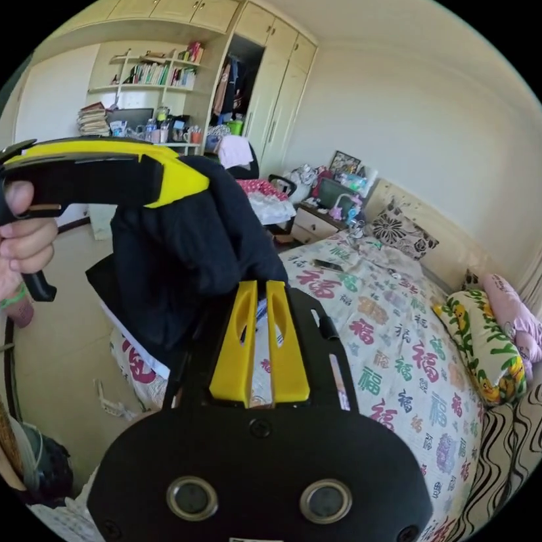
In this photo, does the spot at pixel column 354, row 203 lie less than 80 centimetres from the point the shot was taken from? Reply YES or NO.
NO
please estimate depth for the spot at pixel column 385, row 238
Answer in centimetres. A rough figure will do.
159
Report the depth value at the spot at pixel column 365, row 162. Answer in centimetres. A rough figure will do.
185
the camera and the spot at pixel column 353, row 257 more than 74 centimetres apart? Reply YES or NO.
YES
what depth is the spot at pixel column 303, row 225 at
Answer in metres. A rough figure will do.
2.03
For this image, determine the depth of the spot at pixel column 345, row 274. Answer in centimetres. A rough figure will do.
109
